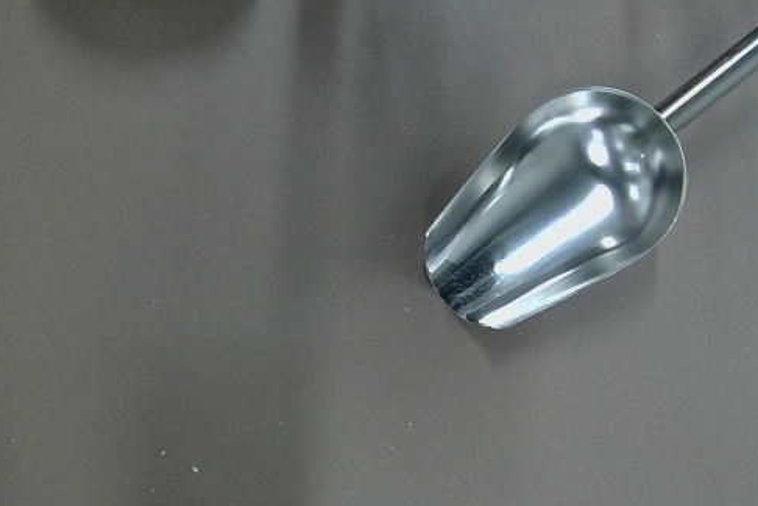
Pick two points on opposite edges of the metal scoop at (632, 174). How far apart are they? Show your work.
True size ≈ 8.7 cm
Endpoints: (583, 89), (665, 231)
Apparent size = √((665 - 583)² + (231 - 89)²) = 164 px
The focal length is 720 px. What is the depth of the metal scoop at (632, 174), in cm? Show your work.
Depth = focal length × true size / apparent size = 720 × 8.7 / 164 = 38.2 cm
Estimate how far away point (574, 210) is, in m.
0.394
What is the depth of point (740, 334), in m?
0.411
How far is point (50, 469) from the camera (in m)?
0.385
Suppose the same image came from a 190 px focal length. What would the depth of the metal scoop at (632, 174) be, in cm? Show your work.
Depth = focal length × true size / apparent size = 190 × 8.7 / 164 = 10.1 cm
